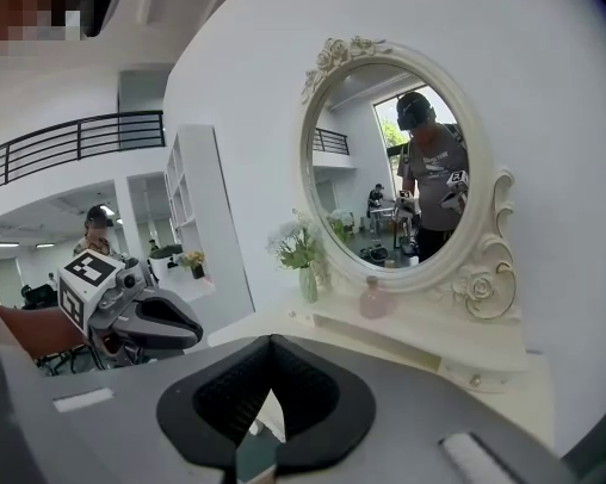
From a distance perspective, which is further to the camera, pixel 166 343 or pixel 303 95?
pixel 303 95

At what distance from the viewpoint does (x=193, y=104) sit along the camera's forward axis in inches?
48.48

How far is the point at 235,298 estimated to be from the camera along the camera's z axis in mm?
1210

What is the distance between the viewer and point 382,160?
472mm

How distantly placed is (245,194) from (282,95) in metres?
0.565

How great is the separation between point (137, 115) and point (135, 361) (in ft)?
14.623

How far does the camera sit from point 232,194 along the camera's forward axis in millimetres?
1113

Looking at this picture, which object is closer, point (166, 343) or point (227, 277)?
point (166, 343)

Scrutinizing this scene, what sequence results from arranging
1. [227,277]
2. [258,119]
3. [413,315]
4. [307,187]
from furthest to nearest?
[227,277] → [258,119] → [307,187] → [413,315]

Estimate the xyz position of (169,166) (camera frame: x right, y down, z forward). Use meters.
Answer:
(-1.192, -0.714, 1.306)

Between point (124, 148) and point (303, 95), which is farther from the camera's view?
point (124, 148)

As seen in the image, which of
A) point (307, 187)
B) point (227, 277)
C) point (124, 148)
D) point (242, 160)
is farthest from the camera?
point (124, 148)

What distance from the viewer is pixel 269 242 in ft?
1.742

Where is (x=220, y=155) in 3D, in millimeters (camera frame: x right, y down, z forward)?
(-562, -615, 1104)

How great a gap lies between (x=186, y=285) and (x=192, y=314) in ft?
4.553

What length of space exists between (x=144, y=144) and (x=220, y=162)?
9.578 ft

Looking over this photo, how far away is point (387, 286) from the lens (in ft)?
1.600

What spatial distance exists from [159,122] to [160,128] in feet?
0.508

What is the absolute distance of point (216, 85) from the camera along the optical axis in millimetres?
907

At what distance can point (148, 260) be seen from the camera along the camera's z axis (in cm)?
187.9

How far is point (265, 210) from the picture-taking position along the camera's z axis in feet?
2.926

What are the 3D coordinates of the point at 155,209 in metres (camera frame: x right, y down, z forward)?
(-3.021, -0.711, 2.958)

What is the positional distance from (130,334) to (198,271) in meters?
1.507
